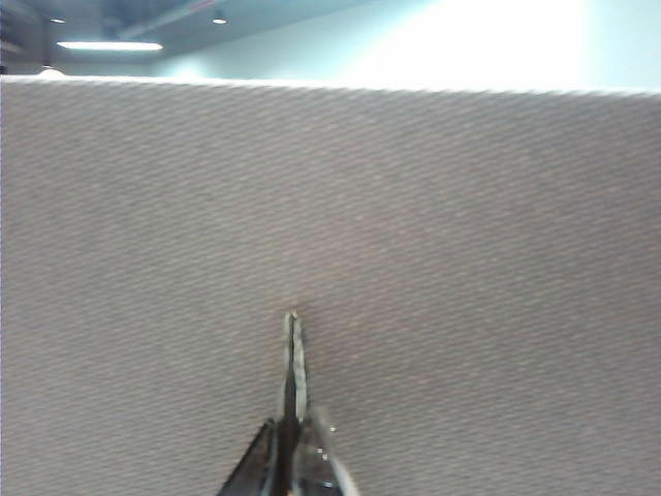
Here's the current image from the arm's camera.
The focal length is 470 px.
* **pixel column 285, row 26 depth:** 2473 millimeters
* **pixel column 524, row 122 depth estimate:** 89 millimeters
* **camera depth of pixel column 406, row 346:** 98 millimeters
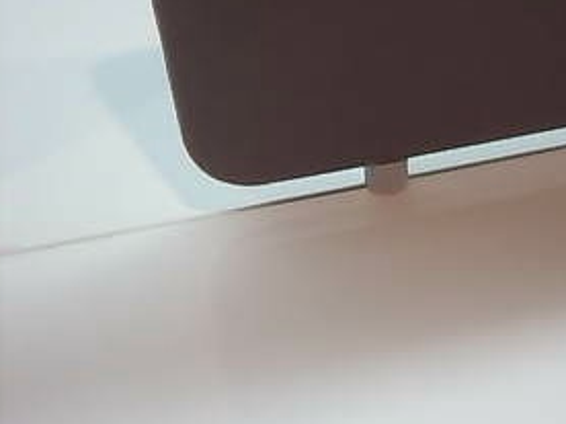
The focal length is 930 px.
* **pixel column 68, row 259 depth:** 488 millimeters
* **pixel column 538, row 330 depth estimate:** 414 millimeters
* **camera depth of pixel column 351, row 150:** 477 millimeters
